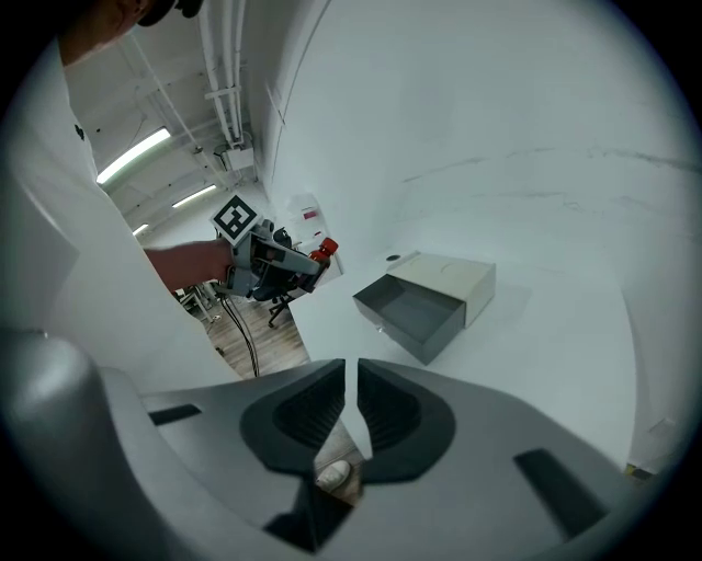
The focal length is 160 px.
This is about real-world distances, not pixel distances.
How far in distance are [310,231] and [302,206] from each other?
240 millimetres

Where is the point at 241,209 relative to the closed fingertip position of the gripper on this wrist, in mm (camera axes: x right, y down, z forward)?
(-149, -153, 96)

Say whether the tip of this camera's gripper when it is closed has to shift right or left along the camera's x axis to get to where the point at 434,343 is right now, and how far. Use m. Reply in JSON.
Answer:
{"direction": "right", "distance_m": 0.135}

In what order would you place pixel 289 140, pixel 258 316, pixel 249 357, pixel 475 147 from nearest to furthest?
pixel 475 147
pixel 289 140
pixel 249 357
pixel 258 316

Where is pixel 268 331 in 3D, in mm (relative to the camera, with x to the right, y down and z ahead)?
(-988, 627, 1821)

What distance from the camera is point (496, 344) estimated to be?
21.5 cm

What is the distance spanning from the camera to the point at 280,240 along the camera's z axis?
189.7 centimetres

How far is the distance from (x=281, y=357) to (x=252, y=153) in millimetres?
3363

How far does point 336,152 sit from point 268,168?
2474 millimetres

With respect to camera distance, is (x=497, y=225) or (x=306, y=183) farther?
(x=306, y=183)

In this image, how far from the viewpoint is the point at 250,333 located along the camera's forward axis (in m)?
1.887

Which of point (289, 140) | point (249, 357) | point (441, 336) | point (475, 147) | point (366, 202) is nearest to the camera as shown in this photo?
point (441, 336)

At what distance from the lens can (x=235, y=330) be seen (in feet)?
6.903

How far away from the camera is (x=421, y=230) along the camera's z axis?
0.625 meters

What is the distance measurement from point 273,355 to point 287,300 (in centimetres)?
74.7

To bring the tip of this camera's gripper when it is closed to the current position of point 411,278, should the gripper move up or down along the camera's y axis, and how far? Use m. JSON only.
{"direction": "up", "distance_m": 0.054}

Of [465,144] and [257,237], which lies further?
[465,144]

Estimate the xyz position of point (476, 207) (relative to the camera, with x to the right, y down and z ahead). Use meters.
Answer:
(0.374, -0.213, 0.401)

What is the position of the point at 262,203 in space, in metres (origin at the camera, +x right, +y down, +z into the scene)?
(-2.384, -2.064, 3.962)

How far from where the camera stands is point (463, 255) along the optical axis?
51.1 centimetres

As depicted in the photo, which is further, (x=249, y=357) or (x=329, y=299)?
(x=249, y=357)

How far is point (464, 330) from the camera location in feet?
0.866

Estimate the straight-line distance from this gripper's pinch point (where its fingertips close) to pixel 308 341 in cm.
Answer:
32.5

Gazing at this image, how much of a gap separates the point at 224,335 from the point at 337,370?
285.6 cm

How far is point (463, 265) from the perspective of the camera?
12.98 inches

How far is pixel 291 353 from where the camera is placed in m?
1.386

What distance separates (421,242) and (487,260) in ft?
0.888
